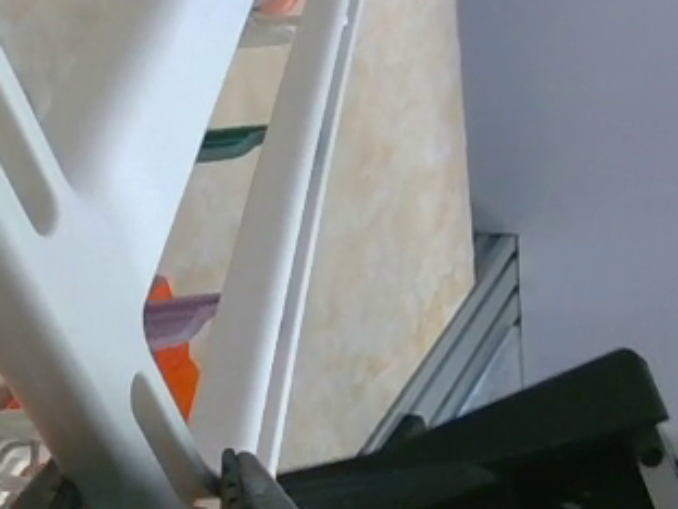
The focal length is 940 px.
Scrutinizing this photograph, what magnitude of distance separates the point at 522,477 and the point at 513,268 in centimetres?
50.2

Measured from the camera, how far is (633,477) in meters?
0.28

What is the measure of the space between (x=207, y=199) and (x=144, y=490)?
10.54 inches

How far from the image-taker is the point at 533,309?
79.5cm

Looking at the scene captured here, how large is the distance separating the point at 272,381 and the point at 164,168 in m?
0.05

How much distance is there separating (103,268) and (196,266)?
256 mm

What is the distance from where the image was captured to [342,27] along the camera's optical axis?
0.25 meters

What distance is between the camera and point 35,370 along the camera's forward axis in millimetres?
111

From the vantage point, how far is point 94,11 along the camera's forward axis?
0.31 m

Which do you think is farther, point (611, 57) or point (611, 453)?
point (611, 57)

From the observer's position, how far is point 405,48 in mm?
553

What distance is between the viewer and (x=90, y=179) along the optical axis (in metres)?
0.13

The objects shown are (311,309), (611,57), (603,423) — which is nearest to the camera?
(603,423)

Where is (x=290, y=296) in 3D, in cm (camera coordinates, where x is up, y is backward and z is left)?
(-0.9, -19.2, 1.1)

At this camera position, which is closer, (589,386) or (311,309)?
(589,386)

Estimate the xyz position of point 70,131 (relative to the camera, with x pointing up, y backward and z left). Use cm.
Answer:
(1.8, -13.8, 4.0)

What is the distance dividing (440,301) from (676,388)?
0.810 ft

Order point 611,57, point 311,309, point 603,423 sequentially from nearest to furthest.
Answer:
1. point 603,423
2. point 311,309
3. point 611,57

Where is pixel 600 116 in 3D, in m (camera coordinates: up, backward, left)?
(0.092, -0.701, -0.173)

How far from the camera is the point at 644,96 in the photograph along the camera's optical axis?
2.247ft

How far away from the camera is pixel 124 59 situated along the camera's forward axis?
0.16m

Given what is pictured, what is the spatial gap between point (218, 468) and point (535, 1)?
582 millimetres
